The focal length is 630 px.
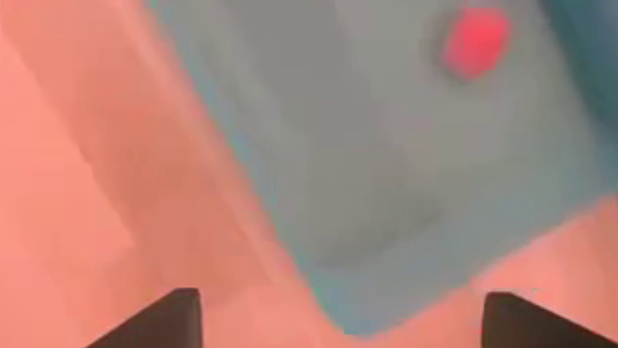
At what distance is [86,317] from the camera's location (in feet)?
1.010

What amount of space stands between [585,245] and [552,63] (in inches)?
4.02

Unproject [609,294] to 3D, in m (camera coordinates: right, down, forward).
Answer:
(0.170, 0.069, 0.359)

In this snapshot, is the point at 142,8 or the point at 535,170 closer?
the point at 142,8

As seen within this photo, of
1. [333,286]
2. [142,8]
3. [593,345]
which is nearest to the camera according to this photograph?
[593,345]

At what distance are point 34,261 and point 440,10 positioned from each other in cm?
23.8

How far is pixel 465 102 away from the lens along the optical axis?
1.100 feet

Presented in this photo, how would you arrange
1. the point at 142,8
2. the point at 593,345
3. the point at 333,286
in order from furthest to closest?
the point at 333,286 → the point at 142,8 → the point at 593,345

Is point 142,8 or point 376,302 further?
point 376,302

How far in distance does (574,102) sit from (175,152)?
211mm

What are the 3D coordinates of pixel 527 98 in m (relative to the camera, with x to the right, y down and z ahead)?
(0.115, -0.039, 0.341)

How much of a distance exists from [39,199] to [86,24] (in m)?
0.086

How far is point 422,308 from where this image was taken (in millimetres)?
319

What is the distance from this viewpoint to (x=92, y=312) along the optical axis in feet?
1.011

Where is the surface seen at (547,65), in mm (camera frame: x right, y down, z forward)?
(124, -56, 342)

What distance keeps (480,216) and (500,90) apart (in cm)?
6.7

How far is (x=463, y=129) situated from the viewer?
0.336 metres

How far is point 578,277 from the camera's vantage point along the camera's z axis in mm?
355

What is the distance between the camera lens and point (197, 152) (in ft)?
1.027

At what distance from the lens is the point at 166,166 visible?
0.311 m

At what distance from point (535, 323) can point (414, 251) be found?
24.6 centimetres

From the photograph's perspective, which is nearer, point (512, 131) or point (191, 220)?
point (191, 220)

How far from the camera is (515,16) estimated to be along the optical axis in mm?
336
